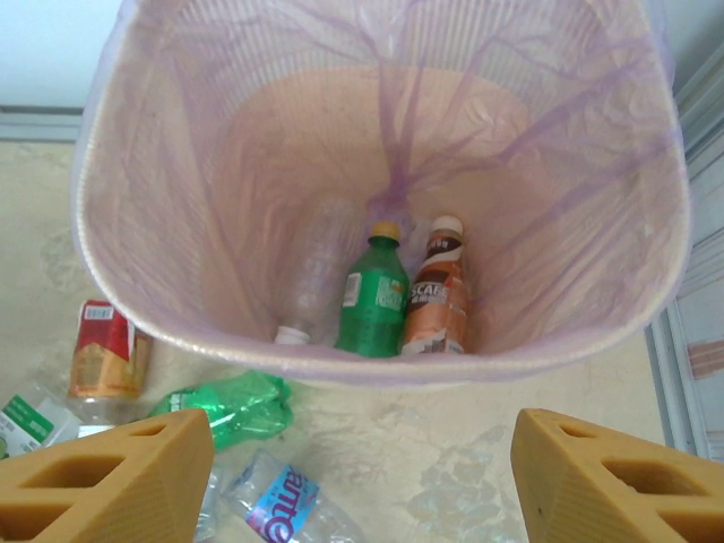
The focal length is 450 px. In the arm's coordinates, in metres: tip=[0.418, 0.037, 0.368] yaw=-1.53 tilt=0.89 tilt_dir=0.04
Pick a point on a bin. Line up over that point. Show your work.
Bin: pixel (385, 363)
Going straight down, the gripper lands at: (365, 458)
Offset right in the picture ≈ 0.007 m
Offset up in the picture ≈ 0.025 m
Picture right, in the arm's axes = (cos(yaw), sin(yaw)) = (cos(-1.53), sin(-1.53)) = (0.041, -0.999)
Picture up, in the arm's axes = (-sin(yaw), cos(yaw)) = (0.999, 0.041)
Move = offset right × picture right + offset up × picture up = 0.007 × (0.041, -0.999) + 0.025 × (0.999, 0.041) = (0.025, -0.006) m
New position = tip + move = (0.418, 0.037) + (0.025, -0.006) = (0.443, 0.031) m
Length of the move = √(0.025² + (-0.006)²) = 0.026 m
Lined up already (within 0.02 m)? 0.026 ≥ 0.02, so no
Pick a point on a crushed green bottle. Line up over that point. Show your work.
Crushed green bottle: pixel (226, 407)
Going straight down, the gripper lands at: (365, 458)
Offset right in the picture ≈ -0.119 m
Offset up in the picture ≈ 0.039 m
Picture right, in the arm's axes = (cos(yaw), sin(yaw)) = (cos(-1.53), sin(-1.53)) = (0.041, -0.999)
Picture up, in the arm's axes = (-sin(yaw), cos(yaw)) = (0.999, 0.041)
Move = offset right × picture right + offset up × picture up = -0.119 × (0.041, -0.999) + 0.039 × (0.999, 0.041) = (0.034, 0.120) m
New position = tip + move = (0.418, 0.037) + (0.034, 0.120) = (0.452, 0.157) m
Length of the move = √(0.034² + 0.120²) = 0.125 m
Lined up already (within 0.02 m)? 0.125 ≥ 0.02, so no
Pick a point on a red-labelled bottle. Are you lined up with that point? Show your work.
Red-labelled bottle: pixel (104, 348)
Going straight down, the gripper lands at: (365, 458)
Offset right in the picture ≈ -0.235 m
Offset up in the picture ≈ 0.088 m
Picture right, in the arm's axes = (cos(yaw), sin(yaw)) = (cos(-1.53), sin(-1.53)) = (0.041, -0.999)
Picture up, in the arm's axes = (-sin(yaw), cos(yaw)) = (0.999, 0.041)
Move = offset right × picture right + offset up × picture up = -0.235 × (0.041, -0.999) + 0.088 × (0.999, 0.041) = (0.078, 0.238) m
New position = tip + move = (0.418, 0.037) + (0.078, 0.238) = (0.496, 0.275) m
Length of the move = √(0.078² + 0.238²) = 0.250 m
Lined up (within 0.02 m)? 0.250 ≥ 0.02, so no
